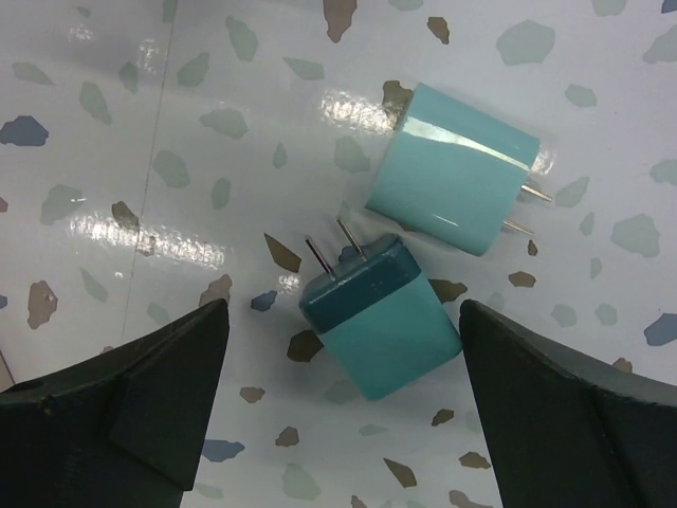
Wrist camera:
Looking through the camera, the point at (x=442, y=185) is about 0.13 m away.
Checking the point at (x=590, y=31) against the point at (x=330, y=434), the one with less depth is the point at (x=590, y=31).
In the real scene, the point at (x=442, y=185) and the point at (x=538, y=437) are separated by 0.07 m, point to point.
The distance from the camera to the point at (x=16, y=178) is 0.16 m.
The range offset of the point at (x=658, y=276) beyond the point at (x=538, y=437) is 0.07 m.
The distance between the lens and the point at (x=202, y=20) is 0.14 m.
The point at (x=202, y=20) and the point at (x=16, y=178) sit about 0.09 m from each other.
